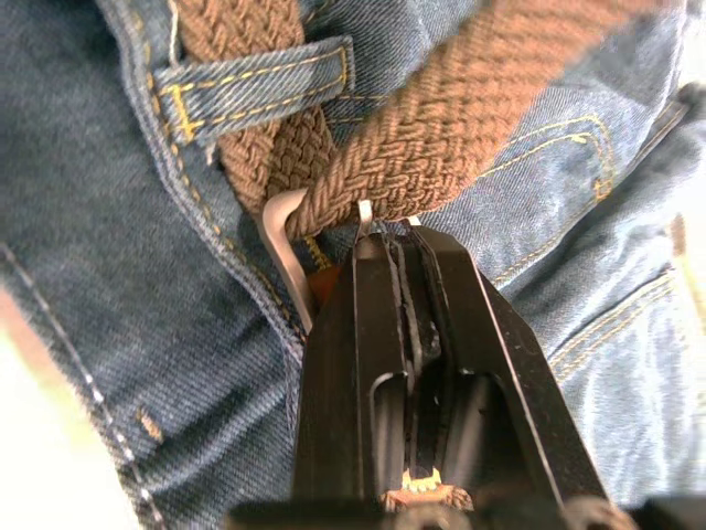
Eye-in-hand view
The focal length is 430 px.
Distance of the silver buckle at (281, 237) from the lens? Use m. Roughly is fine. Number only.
0.10
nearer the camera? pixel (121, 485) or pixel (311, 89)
pixel (121, 485)
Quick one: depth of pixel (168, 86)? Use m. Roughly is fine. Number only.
0.08
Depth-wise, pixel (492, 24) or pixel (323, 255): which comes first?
pixel (492, 24)
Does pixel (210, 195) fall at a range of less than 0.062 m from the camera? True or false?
False.
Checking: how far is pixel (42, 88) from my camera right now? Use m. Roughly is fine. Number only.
0.08
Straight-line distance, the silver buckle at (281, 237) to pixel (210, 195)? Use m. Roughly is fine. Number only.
0.02
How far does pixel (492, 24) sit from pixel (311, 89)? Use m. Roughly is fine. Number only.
0.04
